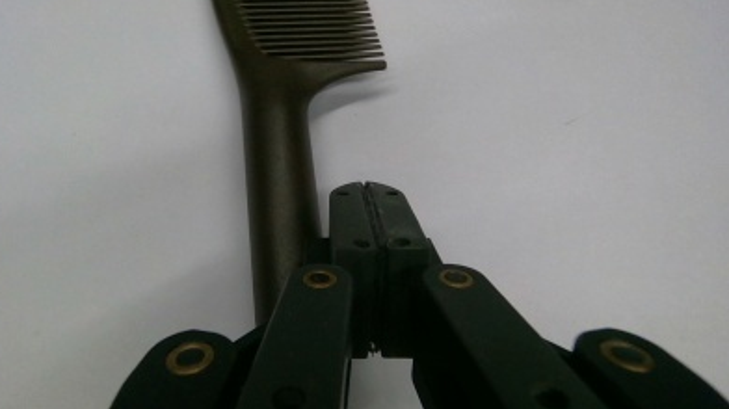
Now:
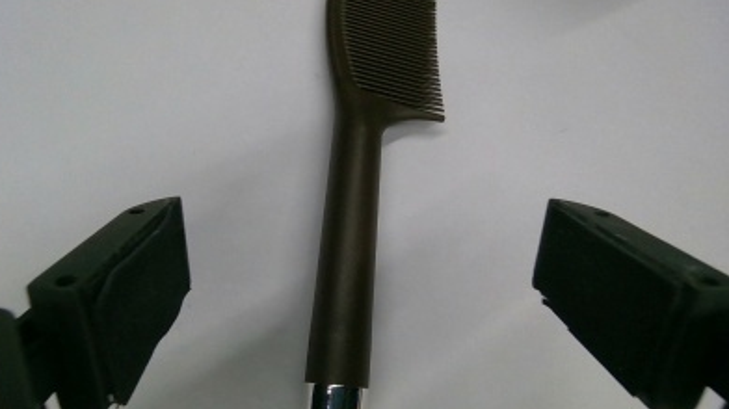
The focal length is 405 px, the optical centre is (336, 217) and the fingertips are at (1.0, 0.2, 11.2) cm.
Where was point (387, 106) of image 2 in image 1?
[308, 73]
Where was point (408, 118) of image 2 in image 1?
[336, 78]
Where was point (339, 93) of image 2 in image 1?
[241, 71]
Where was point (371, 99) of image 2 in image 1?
[283, 67]
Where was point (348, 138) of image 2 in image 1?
[261, 128]
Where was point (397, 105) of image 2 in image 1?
[317, 64]
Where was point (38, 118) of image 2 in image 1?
out of view
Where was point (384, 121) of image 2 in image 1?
[306, 95]
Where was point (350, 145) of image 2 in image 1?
[265, 137]
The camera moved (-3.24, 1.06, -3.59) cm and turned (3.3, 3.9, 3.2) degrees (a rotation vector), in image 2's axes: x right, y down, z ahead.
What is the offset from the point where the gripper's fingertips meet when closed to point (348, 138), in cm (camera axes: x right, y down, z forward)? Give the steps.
In image 1: (261, 128)
Lens distortion: small
Corrected for the turn = (261, 128) rotated by (-3.3, -3.9, -3.2) degrees = (229, 156)
Parallax in x = 229 - 348 = -119 px
Pixels from centre = 229 - 336 = -107 px
Depth = (focal length * move right - pixels from centre * move ahead) / parallax = (405 * (-3.24) - (-107) * (-3.59)) / (-119) = (-1312.2 - 384.13) / (-119) = -1696.33 / (-119) = 14.3 cm
Right of the camera = (x - centre x) * depth / focal length = (348 - 336) * 14.3 / 405 = 0.4 cm
Down from the camera = (y - centre y) * depth / focal length = (138 - 217) * 14.3 / 405 = -2.8 cm
From the fingertips = (right, down, depth) - fingertips = (0.4, -2.8, 14.3) - (1.0, 0.2, 11.2) = (-0.6, -3.0, 3.1) cm
Between the fingers? no
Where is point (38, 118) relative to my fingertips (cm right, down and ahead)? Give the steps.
In image 1: out of view, so can't triangulate
Depth by eye ≈ 14.6 cm
Right of the camera ≈ -10.9 cm
Down from the camera ≈ -3.6 cm
From the fingertips = (right, down, depth) - fingertips = (-10.9, -3.6, 14.6) - (1.0, 0.2, 11.2) = (-11.9, -3.8, 3.4) cm
Between the fingers? no
